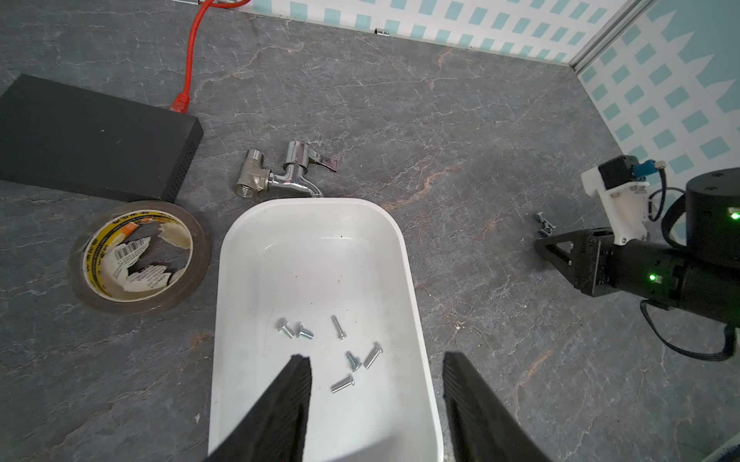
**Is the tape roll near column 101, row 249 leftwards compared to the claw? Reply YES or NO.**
YES

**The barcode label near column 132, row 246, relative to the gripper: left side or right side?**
Pretty sure it's left.

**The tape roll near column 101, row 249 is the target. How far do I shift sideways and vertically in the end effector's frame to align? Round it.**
It's 25 centimeters left and 4 centimeters down.

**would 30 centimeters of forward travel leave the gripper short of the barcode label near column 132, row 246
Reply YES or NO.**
NO

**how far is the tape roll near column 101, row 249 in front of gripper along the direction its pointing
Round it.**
Roughly 14 centimeters ahead of the tips.

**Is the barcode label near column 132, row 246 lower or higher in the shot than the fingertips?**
In the shot, the barcode label near column 132, row 246 appears higher than the fingertips.

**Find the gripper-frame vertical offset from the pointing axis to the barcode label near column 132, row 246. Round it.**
Shift 4 centimeters down.

